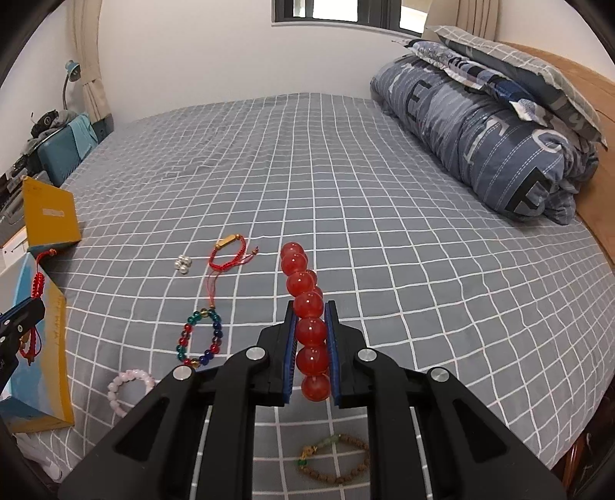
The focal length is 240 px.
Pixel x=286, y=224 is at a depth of 0.376 m.
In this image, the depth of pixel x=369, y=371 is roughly 0.071 m.
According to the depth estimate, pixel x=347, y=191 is 0.464 m from the camera.
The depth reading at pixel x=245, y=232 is 0.361 m.
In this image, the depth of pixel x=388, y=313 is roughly 0.262 m.
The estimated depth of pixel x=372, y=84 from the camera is 0.874 m.
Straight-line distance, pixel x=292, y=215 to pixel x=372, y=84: 0.905 m.
